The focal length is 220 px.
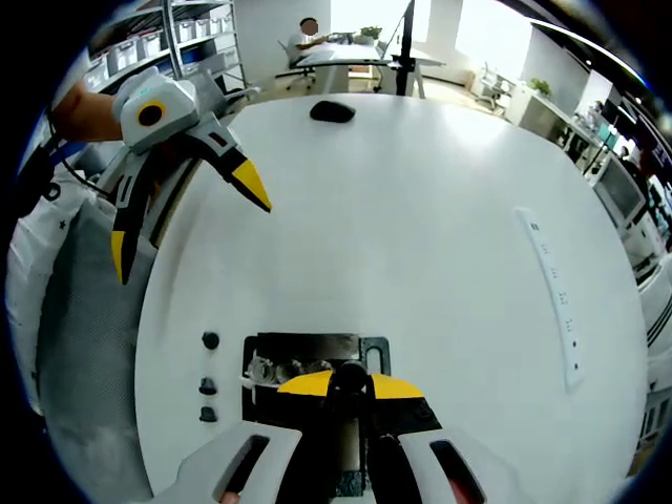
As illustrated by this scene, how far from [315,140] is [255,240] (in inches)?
8.93

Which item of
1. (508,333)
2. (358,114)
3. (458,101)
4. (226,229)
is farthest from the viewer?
(458,101)

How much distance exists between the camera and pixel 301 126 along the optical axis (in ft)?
1.24

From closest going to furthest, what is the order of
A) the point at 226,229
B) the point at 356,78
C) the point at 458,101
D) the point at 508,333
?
the point at 508,333
the point at 226,229
the point at 458,101
the point at 356,78

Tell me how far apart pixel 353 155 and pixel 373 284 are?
8.65 inches

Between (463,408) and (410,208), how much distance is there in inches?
9.52

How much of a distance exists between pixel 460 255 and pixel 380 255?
0.10 meters

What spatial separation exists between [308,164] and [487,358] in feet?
1.15

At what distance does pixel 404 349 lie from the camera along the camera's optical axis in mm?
194

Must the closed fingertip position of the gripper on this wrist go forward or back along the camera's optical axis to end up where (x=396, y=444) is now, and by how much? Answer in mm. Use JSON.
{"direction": "back", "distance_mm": 76}

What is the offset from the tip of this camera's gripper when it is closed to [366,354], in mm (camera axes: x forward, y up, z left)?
(66, -16, -14)

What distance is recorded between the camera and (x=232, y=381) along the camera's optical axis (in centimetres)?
17.5

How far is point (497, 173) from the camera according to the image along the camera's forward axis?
32.5 cm

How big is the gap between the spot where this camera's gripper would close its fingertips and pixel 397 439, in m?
0.08

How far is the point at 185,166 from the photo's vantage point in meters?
1.33

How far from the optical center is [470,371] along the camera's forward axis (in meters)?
0.18

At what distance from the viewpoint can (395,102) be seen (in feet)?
1.48

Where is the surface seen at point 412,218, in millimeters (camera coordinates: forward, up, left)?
(264, 61, -81)

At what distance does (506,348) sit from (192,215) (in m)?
0.45

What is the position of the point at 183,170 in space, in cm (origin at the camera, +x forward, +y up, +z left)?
(132.2, 79.4, 132.7)

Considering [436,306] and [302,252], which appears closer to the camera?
[436,306]

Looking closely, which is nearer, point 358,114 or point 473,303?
point 473,303

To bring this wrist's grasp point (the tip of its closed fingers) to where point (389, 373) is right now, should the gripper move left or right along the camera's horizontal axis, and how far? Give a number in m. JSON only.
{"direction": "right", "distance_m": 0.034}

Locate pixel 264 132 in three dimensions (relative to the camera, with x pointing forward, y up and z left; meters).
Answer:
(0.372, 0.277, 0.169)

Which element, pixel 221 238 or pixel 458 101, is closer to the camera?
pixel 221 238

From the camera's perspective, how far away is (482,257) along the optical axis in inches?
9.43

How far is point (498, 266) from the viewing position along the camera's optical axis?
23.4cm
